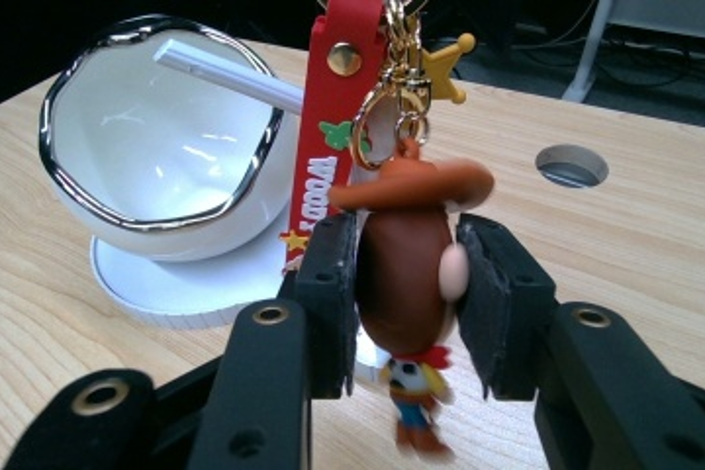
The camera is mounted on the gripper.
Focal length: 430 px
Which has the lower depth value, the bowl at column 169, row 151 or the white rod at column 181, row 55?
white rod
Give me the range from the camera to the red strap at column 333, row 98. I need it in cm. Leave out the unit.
10.4
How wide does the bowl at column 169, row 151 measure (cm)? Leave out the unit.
13.1
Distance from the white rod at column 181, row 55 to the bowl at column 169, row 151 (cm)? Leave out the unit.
19.3
